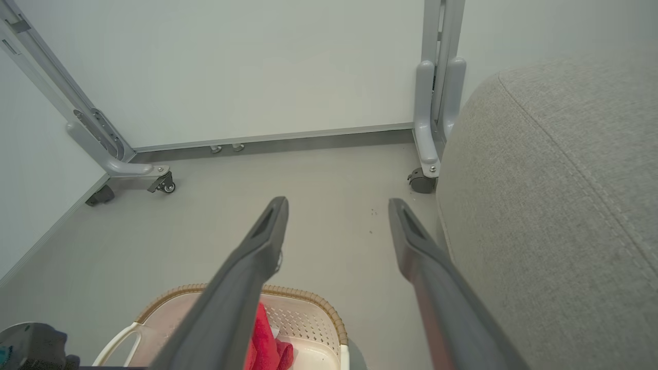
depth order the spot at pixel (115,201) vs the spot at pixel (374,317) - farther: the spot at pixel (115,201)
depth offset the spot at pixel (176,32) relative to the spot at pixel (445,219): 19.8 centimetres
line length the spot at pixel (374,317) to the spot at pixel (392,120): 48.5 centimetres
farther from lens, the spot at pixel (392,120) or the spot at pixel (547,81): the spot at pixel (392,120)
